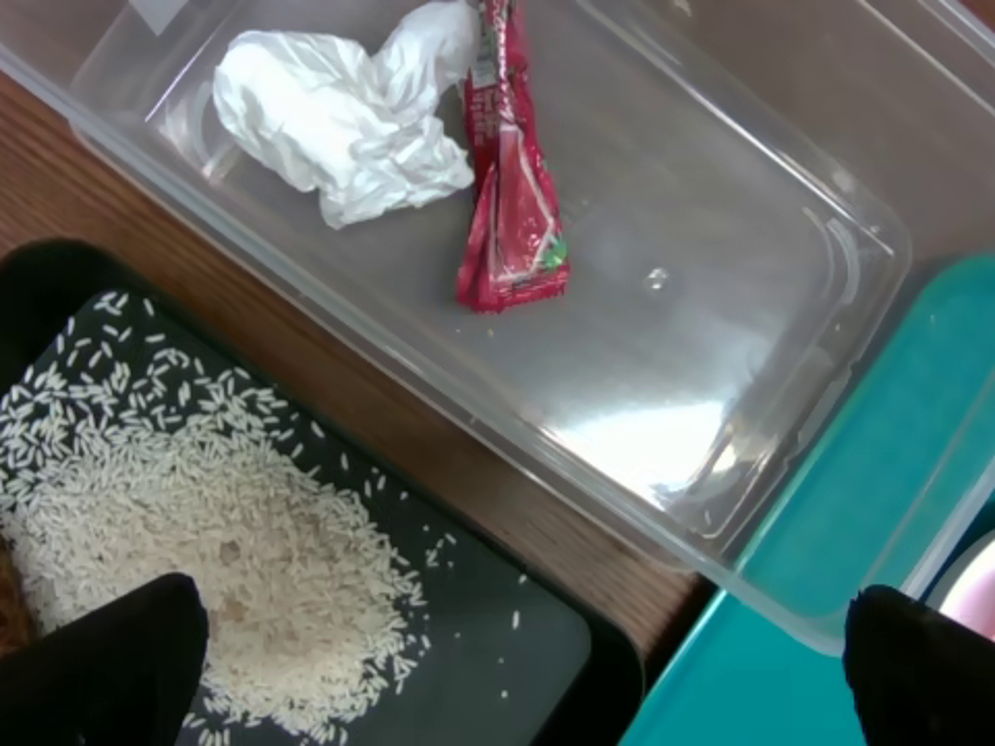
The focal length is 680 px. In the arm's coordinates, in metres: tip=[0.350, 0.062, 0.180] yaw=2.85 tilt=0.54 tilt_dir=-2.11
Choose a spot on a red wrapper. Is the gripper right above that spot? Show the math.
Red wrapper: at (510, 197)
Going straight down, the gripper lands at: (458, 487)
Offset right in the picture ≈ 0.016 m
Offset up in the picture ≈ 0.110 m
Picture right, in the arm's axes = (cos(yaw), sin(yaw)) = (cos(2.85), sin(2.85)) = (-0.958, 0.287)
Picture up, in the arm's axes = (-sin(yaw), cos(yaw)) = (-0.287, -0.958)
Move = offset right × picture right + offset up × picture up = 0.016 × (-0.958, 0.287) + 0.110 × (-0.287, -0.958) = (-0.047, -0.101) m
Goal = tip + move = (0.350, 0.062) + (-0.047, -0.101) = (0.303, -0.039) m
Distance to move = √((-0.047)² + (-0.101)²) = 0.111 m
Lined up (within 0.02 m)? 0.111 ≥ 0.02, so no
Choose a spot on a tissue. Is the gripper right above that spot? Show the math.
Tissue: at (330, 115)
Going straight down, the gripper lands at: (458, 487)
Offset right in the picture ≈ -0.047 m
Offset up in the picture ≈ 0.127 m
Picture right, in the arm's axes = (cos(yaw), sin(yaw)) = (cos(2.85), sin(2.85)) = (-0.958, 0.287)
Picture up, in the arm's axes = (-sin(yaw), cos(yaw)) = (-0.287, -0.958)
Move = offset right × picture right + offset up × picture up = -0.047 × (-0.958, 0.287) + 0.127 × (-0.287, -0.958) = (0.009, -0.135) m
Goal = tip + move = (0.350, 0.062) + (0.009, -0.135) = (0.359, -0.073) m
Distance to move = √(0.009² + (-0.135)²) = 0.135 m
Lined up (within 0.02 m)? 0.135 ≥ 0.02, so no
